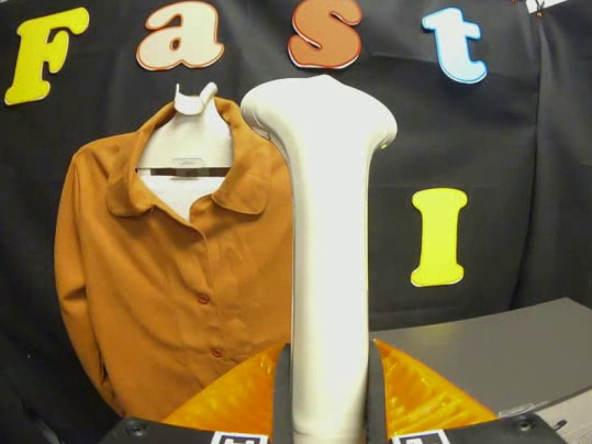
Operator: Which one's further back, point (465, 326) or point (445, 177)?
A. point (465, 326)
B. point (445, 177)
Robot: B
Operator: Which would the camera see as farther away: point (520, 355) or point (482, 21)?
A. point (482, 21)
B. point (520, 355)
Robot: A
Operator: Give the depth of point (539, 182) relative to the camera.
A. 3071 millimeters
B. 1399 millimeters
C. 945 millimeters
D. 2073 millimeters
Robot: C
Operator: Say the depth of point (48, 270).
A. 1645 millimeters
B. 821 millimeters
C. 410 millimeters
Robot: B
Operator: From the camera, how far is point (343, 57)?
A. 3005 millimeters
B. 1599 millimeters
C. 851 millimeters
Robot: C
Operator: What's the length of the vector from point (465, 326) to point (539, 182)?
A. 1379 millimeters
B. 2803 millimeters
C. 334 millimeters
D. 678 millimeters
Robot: D
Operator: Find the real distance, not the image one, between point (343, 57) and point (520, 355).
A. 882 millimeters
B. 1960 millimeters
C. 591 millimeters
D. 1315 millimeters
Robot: A
